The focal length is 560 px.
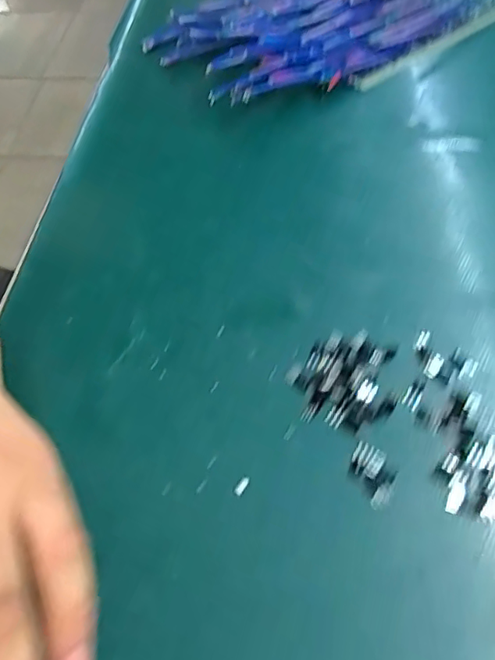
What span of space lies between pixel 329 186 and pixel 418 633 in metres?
0.226

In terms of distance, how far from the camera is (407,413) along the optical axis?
269 millimetres

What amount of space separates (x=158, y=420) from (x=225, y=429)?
3.0 centimetres

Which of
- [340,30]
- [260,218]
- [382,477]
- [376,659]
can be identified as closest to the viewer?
[376,659]

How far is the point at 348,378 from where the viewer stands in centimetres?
27.6

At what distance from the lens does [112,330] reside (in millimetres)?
292

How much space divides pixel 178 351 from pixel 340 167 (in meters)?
0.164

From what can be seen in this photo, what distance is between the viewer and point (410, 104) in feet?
1.243

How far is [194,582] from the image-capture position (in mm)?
239

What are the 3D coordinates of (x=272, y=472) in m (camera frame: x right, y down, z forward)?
(0.010, 0.057, 0.258)

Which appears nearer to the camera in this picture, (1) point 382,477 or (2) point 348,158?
(1) point 382,477

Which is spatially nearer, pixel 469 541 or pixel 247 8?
pixel 469 541

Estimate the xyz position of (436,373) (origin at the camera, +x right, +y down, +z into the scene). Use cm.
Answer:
(8.7, 1.7, 27.9)

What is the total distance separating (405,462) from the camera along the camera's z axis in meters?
0.259

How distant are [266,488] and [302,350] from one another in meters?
0.065

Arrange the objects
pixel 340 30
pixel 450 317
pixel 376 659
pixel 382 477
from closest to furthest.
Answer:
pixel 376 659, pixel 382 477, pixel 450 317, pixel 340 30

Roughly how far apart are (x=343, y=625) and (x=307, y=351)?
0.107m

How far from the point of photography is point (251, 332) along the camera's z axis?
289 millimetres

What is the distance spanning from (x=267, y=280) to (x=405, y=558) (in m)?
0.139

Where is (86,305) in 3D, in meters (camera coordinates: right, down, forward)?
(-0.086, -0.015, 0.298)

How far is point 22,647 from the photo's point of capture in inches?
6.63

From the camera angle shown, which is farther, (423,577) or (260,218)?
(260,218)

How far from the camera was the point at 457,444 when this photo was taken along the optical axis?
0.264m
